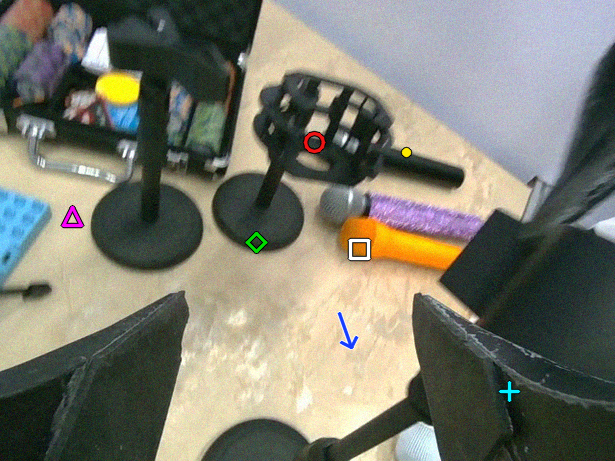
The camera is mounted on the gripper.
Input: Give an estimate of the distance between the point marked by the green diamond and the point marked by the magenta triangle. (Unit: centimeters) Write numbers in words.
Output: nineteen centimetres
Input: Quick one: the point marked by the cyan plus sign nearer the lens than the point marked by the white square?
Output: yes
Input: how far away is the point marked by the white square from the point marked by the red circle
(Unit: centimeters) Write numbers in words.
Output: twenty centimetres
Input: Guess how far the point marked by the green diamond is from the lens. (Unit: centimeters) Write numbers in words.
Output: forty-six centimetres
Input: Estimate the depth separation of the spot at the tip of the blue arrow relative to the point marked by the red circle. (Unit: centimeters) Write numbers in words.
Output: thirteen centimetres
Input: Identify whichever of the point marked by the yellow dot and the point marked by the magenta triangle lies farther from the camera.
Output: the point marked by the yellow dot
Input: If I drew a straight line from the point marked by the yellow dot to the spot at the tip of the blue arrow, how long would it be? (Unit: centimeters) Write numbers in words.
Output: thirty-one centimetres
